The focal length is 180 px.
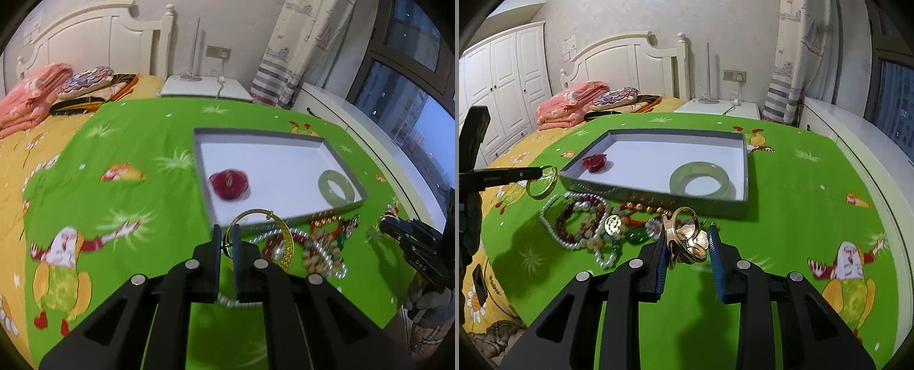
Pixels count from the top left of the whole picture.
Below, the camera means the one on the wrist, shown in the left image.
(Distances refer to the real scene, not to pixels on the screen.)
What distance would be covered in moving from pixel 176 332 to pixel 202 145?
0.270m

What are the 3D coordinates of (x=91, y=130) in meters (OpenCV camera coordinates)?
(-0.278, -0.115, 0.264)

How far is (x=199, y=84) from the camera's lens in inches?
37.51

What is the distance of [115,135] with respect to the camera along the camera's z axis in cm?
26.6

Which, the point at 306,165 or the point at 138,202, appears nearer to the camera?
the point at 138,202

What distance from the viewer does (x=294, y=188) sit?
259mm

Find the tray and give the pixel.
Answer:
(205, 181)

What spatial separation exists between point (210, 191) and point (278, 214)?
9.4 cm

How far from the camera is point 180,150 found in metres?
0.270

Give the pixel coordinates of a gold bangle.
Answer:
[286, 236]

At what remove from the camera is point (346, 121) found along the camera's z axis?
1.738ft

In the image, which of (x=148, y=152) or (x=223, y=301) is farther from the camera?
(x=148, y=152)

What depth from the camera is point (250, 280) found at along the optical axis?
69 millimetres

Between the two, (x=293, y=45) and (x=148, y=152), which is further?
(x=293, y=45)

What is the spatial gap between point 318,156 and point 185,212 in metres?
0.298

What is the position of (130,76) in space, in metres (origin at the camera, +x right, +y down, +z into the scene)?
(-0.613, -0.703, 0.819)

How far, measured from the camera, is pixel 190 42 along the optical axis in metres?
0.884

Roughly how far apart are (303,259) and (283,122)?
1.165 feet

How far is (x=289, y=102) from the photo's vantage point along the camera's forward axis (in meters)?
0.866
